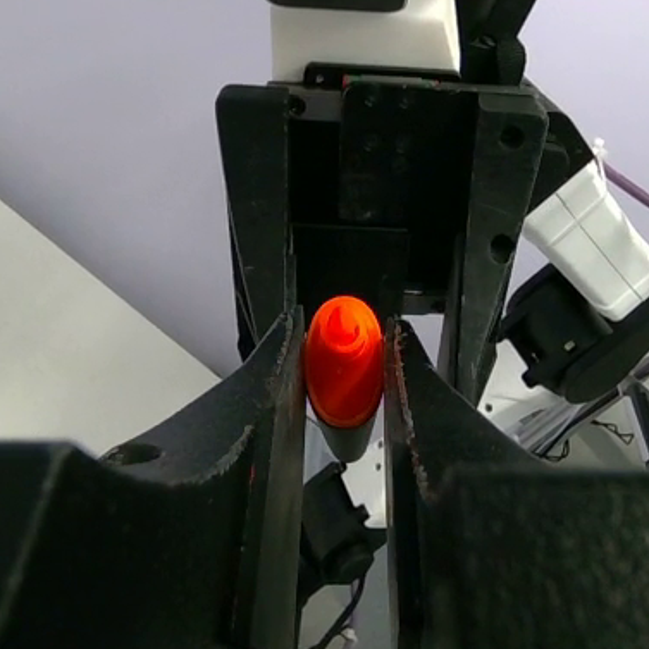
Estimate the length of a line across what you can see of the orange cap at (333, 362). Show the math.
Real size ≈ 1.3 cm
Edge pixels: (303, 362), (383, 362)
Size in pixels = 383 - 303 = 80 px
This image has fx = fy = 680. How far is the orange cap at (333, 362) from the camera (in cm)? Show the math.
Depth = focal length * real size / size in pixels = 680 * 1.3 / 80 = 11.1 cm
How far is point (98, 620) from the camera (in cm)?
3.1
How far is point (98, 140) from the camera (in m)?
0.779
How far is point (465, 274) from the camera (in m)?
0.201
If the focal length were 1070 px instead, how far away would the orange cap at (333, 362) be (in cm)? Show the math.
Depth = focal length * real size / size in pixels = 1070 * 1.3 / 80 = 17.4 cm
